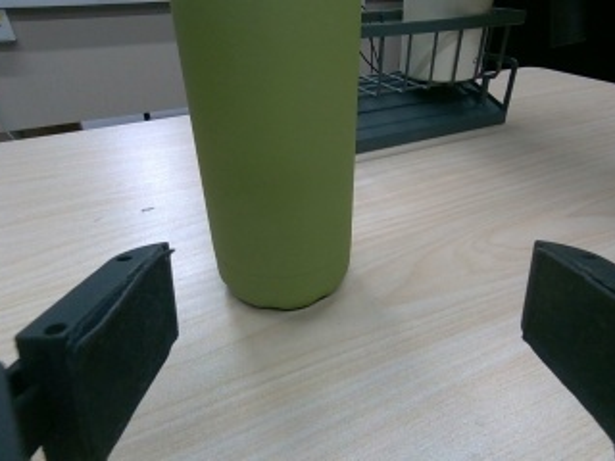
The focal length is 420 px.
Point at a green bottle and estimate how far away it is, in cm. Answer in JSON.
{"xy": [268, 50], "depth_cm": 13.9}
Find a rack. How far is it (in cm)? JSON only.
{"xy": [418, 108], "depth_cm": 40.4}
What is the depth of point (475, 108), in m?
0.422
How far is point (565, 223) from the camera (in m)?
0.271
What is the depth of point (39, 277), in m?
0.227
